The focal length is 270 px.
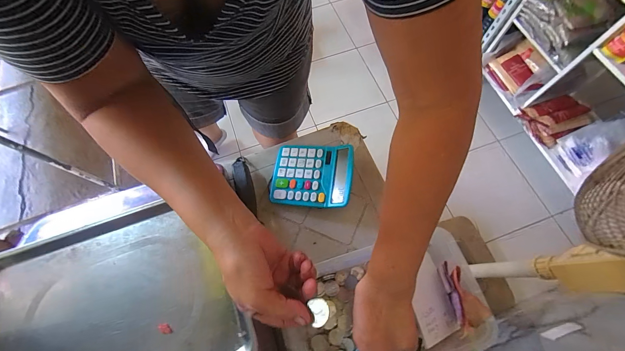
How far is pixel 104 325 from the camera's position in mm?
341

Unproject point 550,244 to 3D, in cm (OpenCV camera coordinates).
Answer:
(95.6, 27.8, 108.8)

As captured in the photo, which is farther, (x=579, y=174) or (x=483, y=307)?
(x=579, y=174)

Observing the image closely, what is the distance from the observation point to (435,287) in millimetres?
405

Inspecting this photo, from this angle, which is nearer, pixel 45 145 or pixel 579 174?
pixel 579 174

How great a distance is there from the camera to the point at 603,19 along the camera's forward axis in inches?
35.55

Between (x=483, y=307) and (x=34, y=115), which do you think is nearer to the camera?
(x=483, y=307)

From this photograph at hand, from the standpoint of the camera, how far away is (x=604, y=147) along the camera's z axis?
0.967 m

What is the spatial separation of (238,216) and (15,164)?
6.310 feet

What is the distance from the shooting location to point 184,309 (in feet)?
1.133

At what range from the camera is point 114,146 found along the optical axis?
0.294m

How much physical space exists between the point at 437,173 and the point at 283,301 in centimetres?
20.9

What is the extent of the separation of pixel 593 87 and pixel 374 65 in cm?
92.0

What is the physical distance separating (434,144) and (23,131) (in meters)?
2.053

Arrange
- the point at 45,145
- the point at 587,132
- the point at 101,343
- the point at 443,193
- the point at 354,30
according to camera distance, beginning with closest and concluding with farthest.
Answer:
the point at 443,193
the point at 101,343
the point at 587,132
the point at 354,30
the point at 45,145

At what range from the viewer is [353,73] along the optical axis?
1.394 m

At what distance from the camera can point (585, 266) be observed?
1.633 feet

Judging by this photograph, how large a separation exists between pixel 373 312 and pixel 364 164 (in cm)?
26.4

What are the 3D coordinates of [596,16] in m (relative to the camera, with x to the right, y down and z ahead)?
(0.953, -0.537, 0.911)

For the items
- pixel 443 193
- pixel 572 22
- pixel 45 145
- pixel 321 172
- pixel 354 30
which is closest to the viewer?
pixel 443 193

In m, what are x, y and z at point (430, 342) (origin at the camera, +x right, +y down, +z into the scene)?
(0.155, 0.220, 0.355)

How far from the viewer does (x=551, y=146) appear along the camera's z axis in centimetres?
107.6

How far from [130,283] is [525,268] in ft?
4.263
